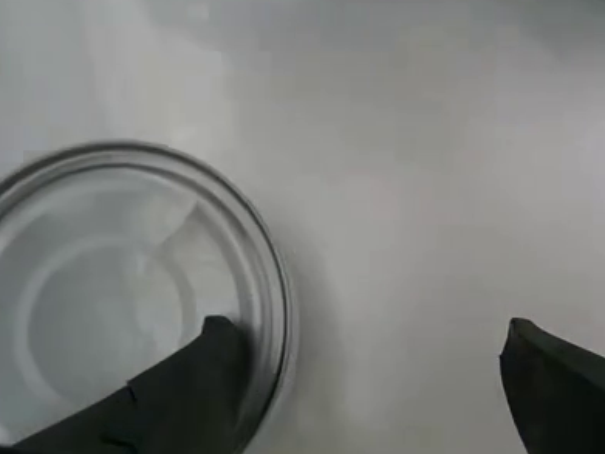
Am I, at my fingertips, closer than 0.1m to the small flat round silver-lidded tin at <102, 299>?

Yep

